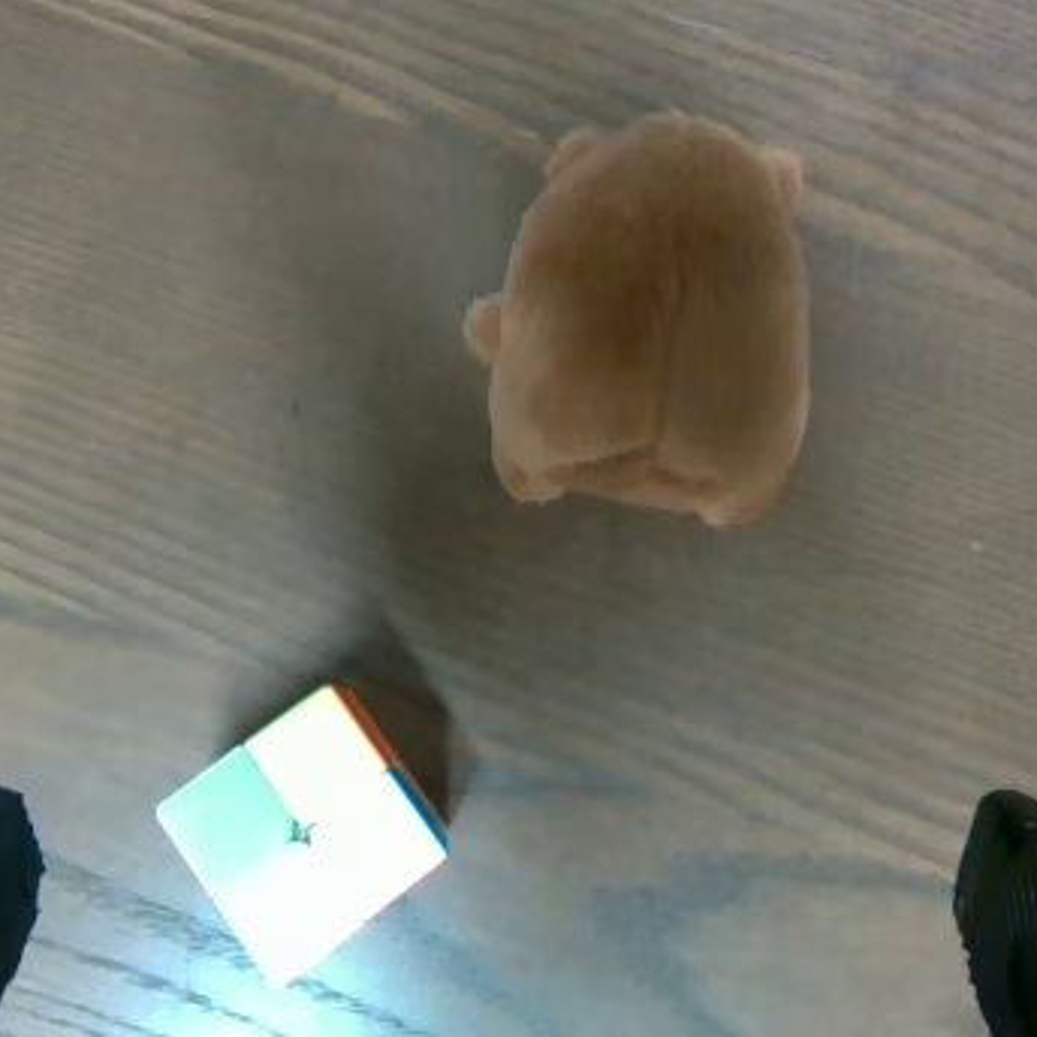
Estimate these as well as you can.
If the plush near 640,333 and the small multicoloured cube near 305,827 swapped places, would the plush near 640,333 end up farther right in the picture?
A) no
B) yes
A
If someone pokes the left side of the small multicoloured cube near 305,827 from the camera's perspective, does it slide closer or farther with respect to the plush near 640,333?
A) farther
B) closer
B
